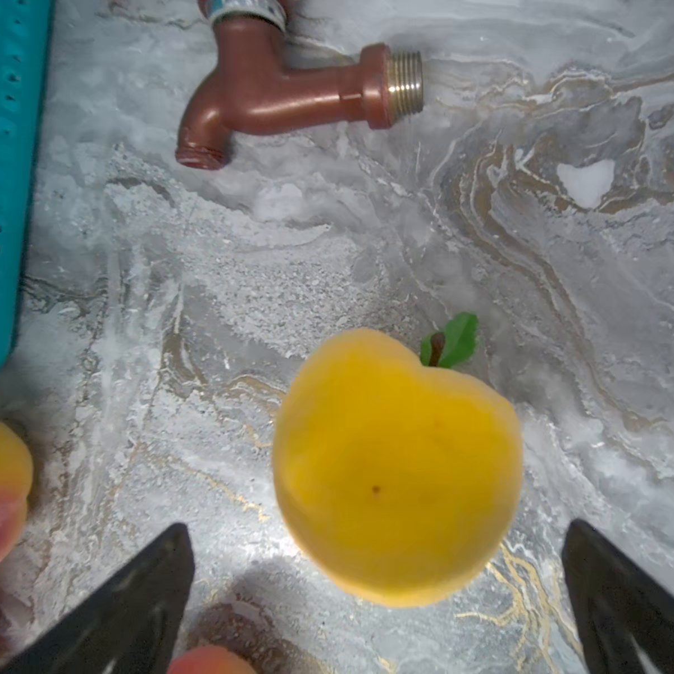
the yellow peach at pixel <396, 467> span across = 7.1 centimetres
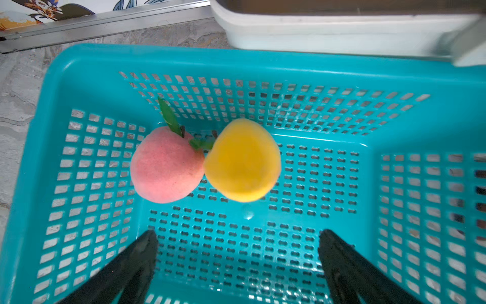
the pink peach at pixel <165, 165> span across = 6.5 centimetres
